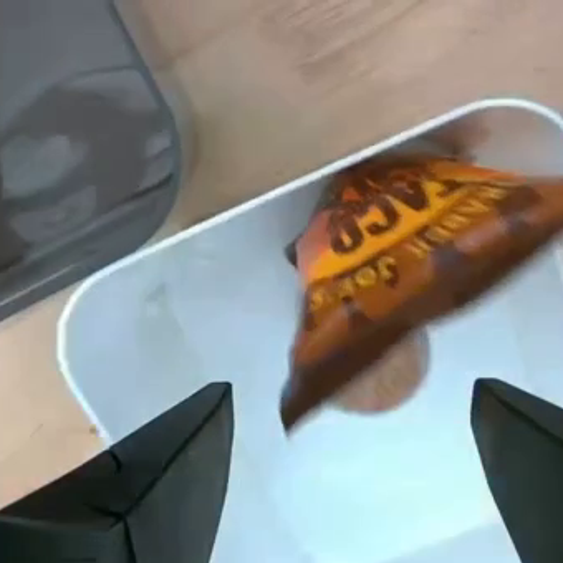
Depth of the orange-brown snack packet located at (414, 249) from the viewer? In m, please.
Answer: Roughly 0.104 m.
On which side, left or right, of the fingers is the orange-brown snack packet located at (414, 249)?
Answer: That's right.
